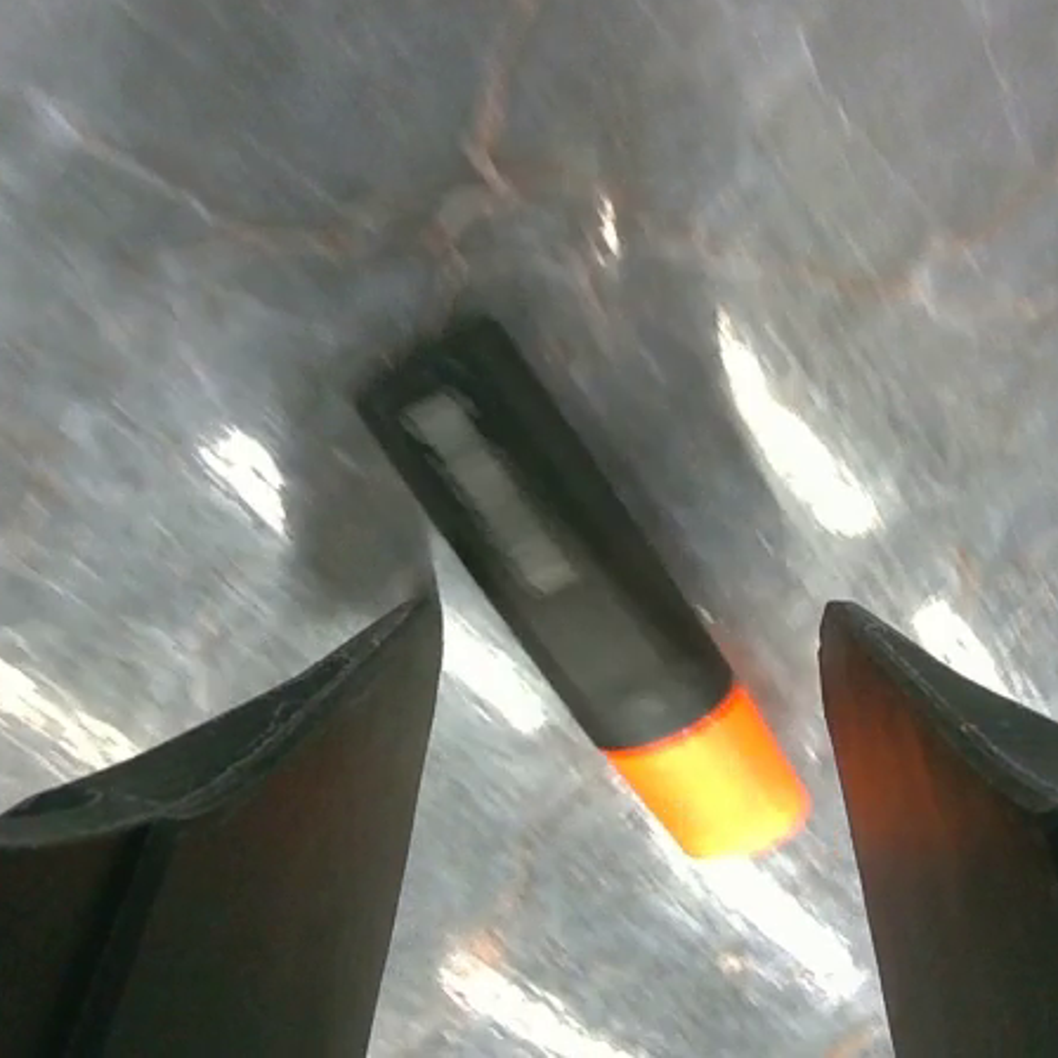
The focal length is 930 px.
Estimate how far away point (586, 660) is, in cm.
14.0
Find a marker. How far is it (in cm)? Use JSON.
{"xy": [490, 456], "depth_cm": 12.9}
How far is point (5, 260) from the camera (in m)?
0.118
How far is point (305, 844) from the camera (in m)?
0.090
